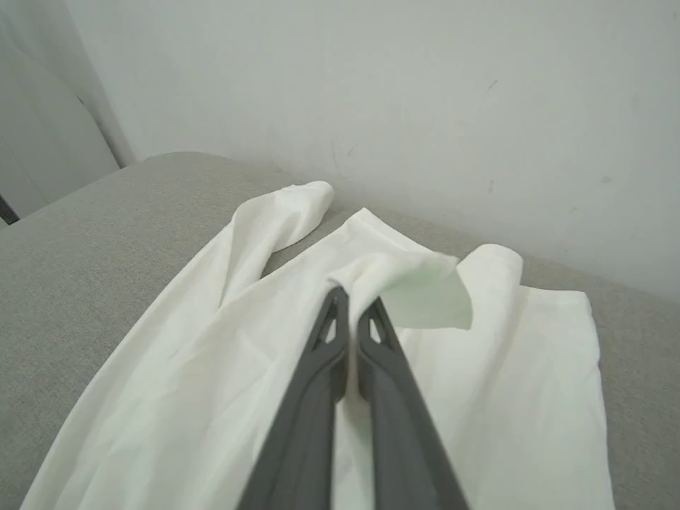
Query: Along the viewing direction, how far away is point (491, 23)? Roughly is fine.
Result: 42 cm
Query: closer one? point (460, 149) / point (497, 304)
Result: point (497, 304)
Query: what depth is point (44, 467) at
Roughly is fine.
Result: 20 cm
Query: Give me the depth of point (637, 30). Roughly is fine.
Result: 35 cm
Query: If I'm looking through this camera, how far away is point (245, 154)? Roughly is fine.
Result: 77 cm
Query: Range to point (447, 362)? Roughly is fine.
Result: 24 cm
